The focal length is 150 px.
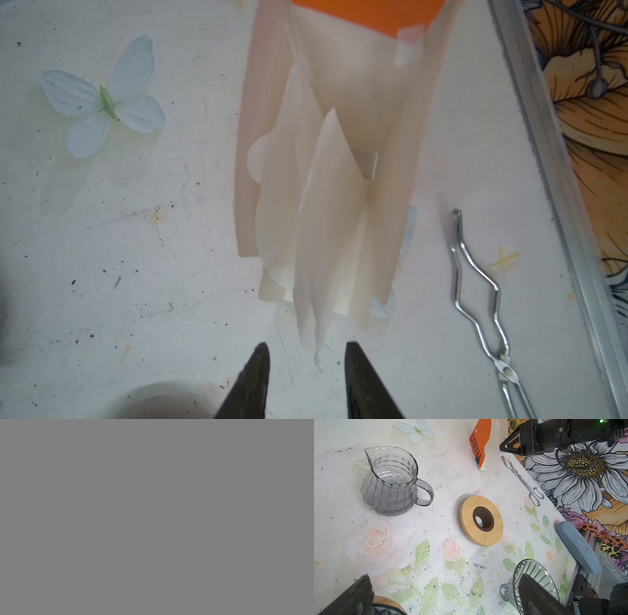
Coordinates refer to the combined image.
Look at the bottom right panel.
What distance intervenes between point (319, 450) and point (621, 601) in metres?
0.682

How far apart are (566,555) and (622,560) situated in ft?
0.895

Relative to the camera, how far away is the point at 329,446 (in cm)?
25.9

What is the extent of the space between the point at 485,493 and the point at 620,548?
1.797 feet

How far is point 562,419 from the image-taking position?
0.300 meters

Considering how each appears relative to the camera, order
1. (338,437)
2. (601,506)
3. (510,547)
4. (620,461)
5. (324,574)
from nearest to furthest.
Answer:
(324,574)
(338,437)
(510,547)
(620,461)
(601,506)

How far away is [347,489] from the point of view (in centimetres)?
25.6

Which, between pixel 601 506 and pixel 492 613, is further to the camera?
pixel 601 506

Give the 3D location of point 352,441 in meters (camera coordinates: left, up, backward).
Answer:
(0.271, 0.160, -0.289)

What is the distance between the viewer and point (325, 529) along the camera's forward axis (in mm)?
221

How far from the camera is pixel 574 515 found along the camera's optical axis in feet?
2.239

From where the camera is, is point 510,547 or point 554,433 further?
point 510,547

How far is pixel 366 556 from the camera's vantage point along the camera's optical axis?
0.244 meters

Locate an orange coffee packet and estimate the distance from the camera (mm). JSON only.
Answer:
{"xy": [480, 439], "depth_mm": 449}

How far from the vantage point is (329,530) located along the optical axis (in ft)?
0.732

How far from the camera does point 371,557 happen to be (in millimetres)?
248

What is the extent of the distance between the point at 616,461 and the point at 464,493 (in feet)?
1.597

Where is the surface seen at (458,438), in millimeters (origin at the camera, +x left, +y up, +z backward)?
(46, 246, -479)
